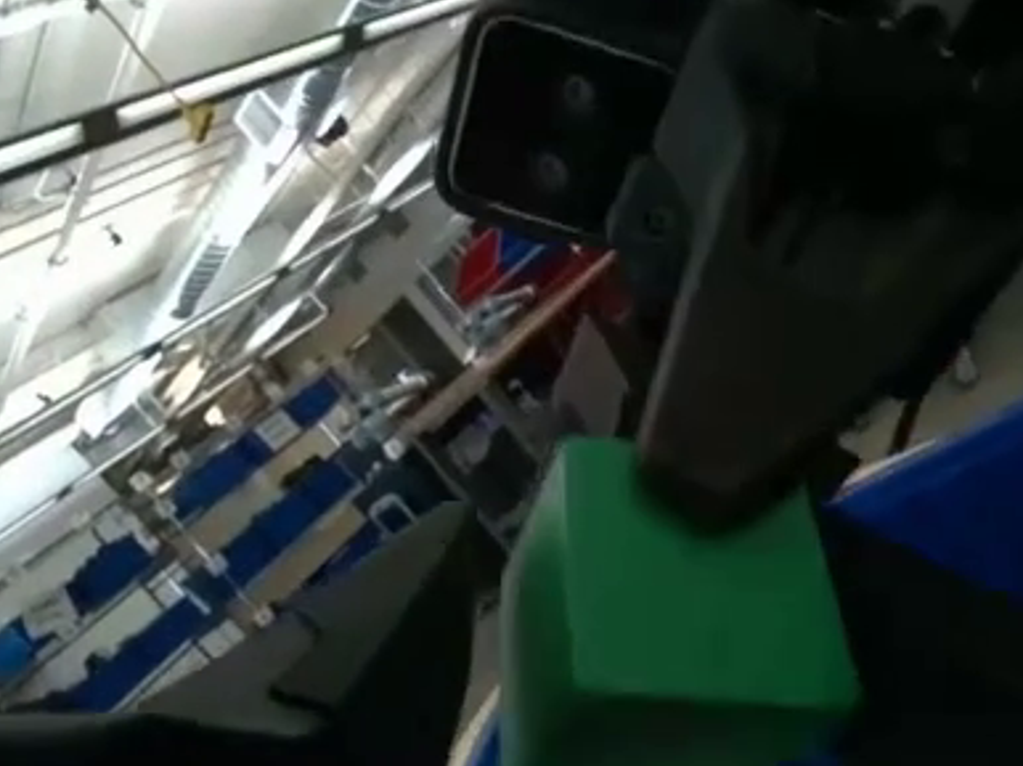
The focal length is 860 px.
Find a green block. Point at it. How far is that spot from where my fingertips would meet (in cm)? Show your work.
Where the fingertips would meet: at (647, 542), depth: about 11.0 cm
Green block: at (677, 653), depth: about 8.8 cm
Ahead = object depth - fingertip depth = 8.8 - 11.0 = -2.2 cm
Right of the fingertips: about 0.1 cm
Down from the fingertips: about 0.8 cm
Straight-line distance = sqrt(ahead^2 + right^2 + down^2) = sqrt((-2.2)^2 + 0.1^2 + 0.8^2) = 2.3 cm
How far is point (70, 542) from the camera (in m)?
4.703
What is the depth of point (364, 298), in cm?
520.1
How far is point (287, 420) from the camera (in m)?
5.192
